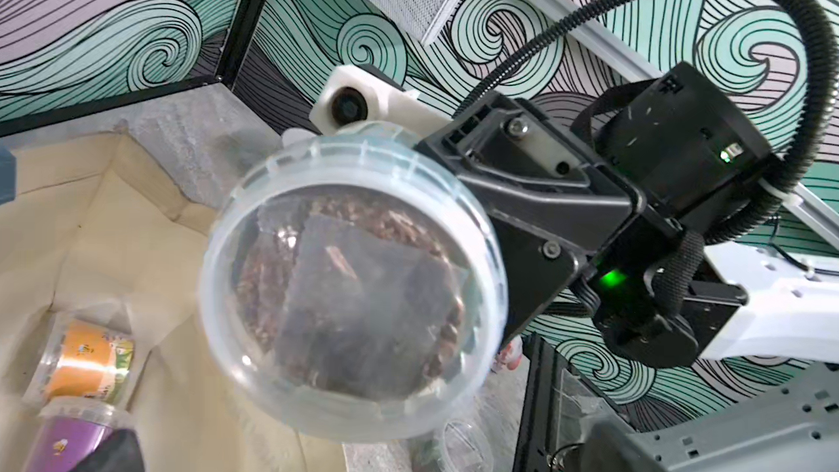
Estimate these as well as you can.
Query: how far is the seed jars @ [83, 359] off the gripper centerline, left or right? (in cm) Just the number. Use signs: + is left.
Result: 22.3
Query: Suppose you drive the end effector forward by 8 cm. Would you still come up short of the seed jars @ [83, 359]?
Result: Yes.
